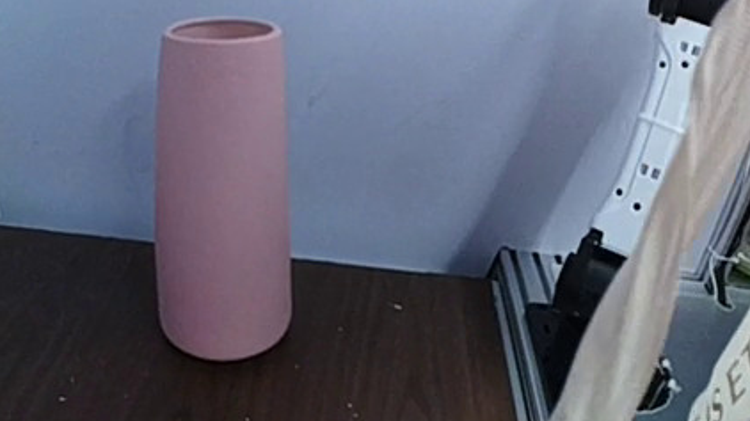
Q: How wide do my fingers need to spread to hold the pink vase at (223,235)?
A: The true width of the pink vase at (223,235) is 10.1 cm.
